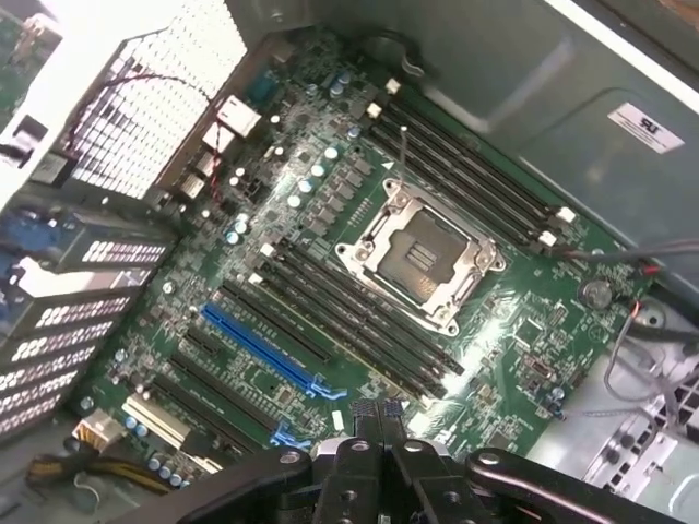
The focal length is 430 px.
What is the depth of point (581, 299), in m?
0.30
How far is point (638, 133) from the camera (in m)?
0.20
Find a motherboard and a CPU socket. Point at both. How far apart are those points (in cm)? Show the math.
Motherboard: at (365, 255), depth ≈ 29.6 cm
CPU socket: at (421, 257), depth ≈ 30.1 cm
Offset in the image plane ≈ 3.9 cm
Depth offset = 30.1 - 29.6 = 0.5 cm
Straight-line distance = √(offset in the image plane² + depth offset²) = √(3.9² + 0.5²) = 3.9 cm
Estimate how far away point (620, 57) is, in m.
0.16
